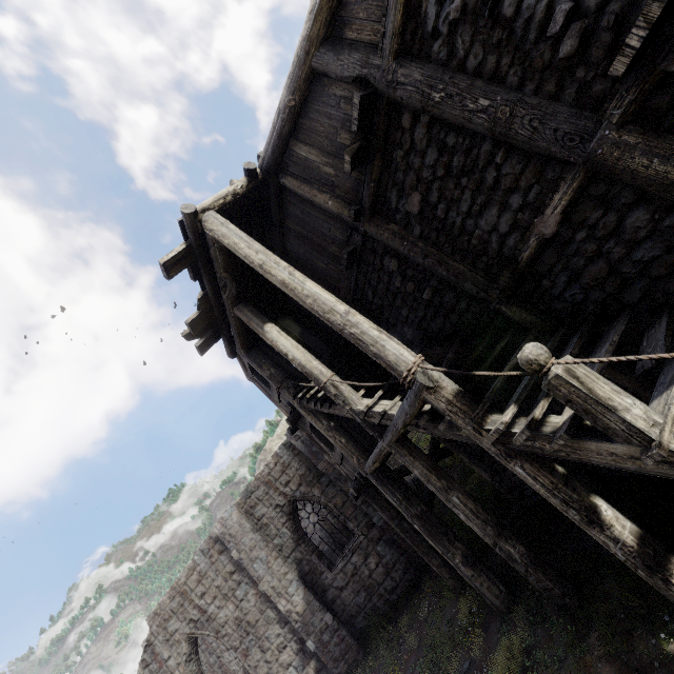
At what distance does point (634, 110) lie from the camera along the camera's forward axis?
3254 millimetres

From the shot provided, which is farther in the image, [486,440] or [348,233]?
[348,233]

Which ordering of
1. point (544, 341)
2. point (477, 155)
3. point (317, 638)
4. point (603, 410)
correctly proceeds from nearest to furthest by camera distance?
1. point (603, 410)
2. point (477, 155)
3. point (544, 341)
4. point (317, 638)

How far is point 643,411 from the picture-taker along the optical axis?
2924mm

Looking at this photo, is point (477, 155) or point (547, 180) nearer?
point (547, 180)

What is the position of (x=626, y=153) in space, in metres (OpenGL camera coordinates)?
(2.90, 1.84, -3.38)

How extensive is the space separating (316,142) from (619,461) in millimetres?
6590

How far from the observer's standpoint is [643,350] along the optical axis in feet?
12.9

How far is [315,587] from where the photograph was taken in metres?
13.4

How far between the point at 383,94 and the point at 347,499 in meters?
13.8

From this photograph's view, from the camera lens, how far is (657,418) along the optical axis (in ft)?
9.50

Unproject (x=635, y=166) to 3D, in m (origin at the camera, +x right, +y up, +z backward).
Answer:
(3.00, 1.71, -3.39)

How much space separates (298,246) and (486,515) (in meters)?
7.15

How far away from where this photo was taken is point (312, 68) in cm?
547

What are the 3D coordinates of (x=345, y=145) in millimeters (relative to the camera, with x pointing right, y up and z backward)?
(159, 3396, -5988)

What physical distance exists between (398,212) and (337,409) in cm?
425

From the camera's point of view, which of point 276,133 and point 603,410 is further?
point 276,133

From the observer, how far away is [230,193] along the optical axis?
23.4 ft

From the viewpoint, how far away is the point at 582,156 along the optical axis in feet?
11.9

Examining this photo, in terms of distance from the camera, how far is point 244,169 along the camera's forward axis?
740 centimetres

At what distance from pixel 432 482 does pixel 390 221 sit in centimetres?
486

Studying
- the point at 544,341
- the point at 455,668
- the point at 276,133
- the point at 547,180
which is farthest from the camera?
the point at 455,668

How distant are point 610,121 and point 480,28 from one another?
1750 millimetres
